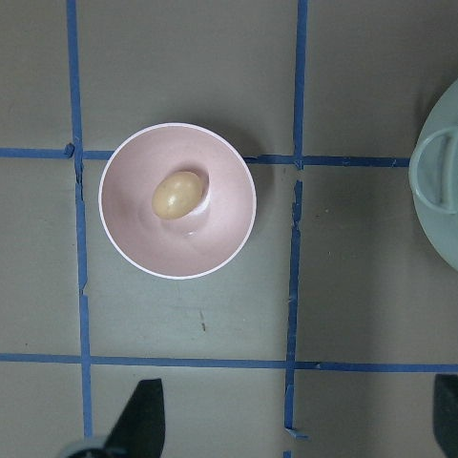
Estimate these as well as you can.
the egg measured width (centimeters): 5.7
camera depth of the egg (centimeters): 44.4
